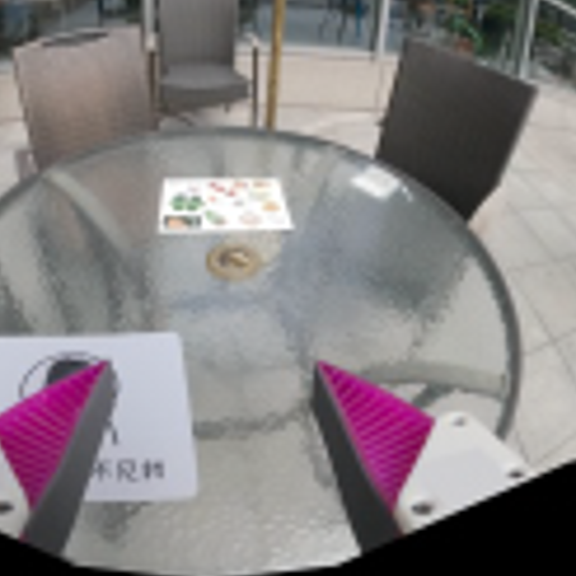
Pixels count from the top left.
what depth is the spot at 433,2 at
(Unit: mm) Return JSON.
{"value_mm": 2693}
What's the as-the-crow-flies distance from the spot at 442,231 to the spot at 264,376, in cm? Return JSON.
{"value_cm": 43.7}
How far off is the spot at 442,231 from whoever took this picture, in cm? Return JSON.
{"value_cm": 70.8}
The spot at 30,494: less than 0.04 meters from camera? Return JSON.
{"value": false}
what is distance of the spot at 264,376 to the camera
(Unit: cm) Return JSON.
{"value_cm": 46.8}
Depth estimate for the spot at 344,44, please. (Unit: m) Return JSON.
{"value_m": 2.924}
